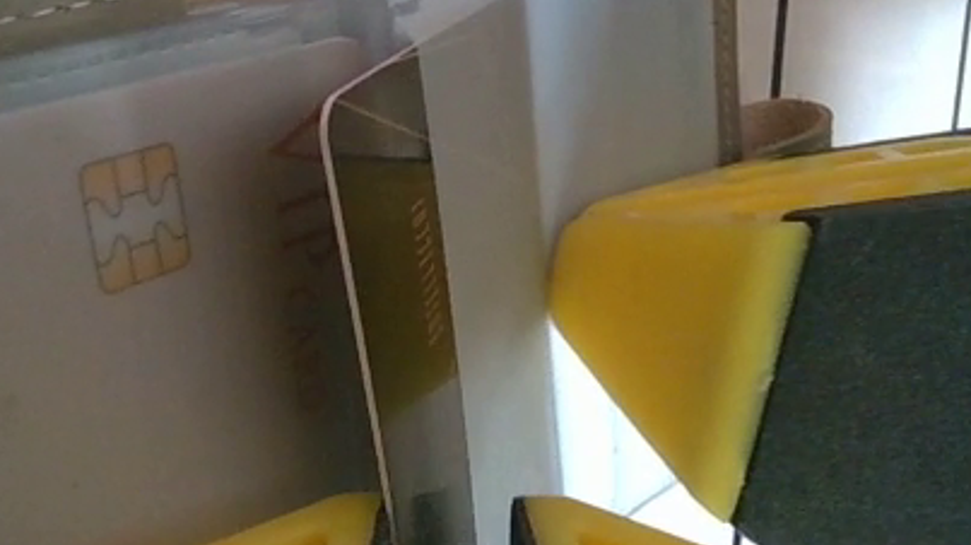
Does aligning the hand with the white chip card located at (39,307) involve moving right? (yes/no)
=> no
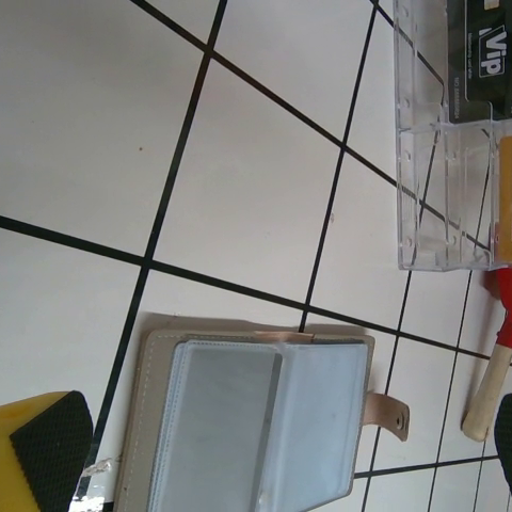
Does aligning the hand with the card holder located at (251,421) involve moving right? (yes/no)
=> no
